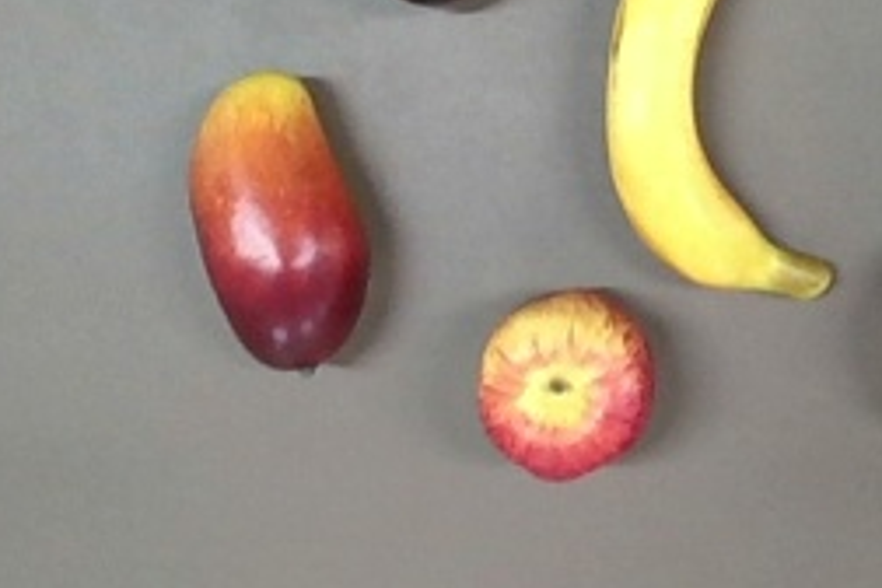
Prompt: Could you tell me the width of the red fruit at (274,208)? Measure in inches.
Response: 2.5

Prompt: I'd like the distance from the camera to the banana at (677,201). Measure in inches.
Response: 20.7

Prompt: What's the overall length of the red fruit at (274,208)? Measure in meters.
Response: 0.116

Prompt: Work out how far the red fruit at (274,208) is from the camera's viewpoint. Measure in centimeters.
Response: 53.8

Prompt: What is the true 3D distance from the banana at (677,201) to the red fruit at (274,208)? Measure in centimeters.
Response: 15.8

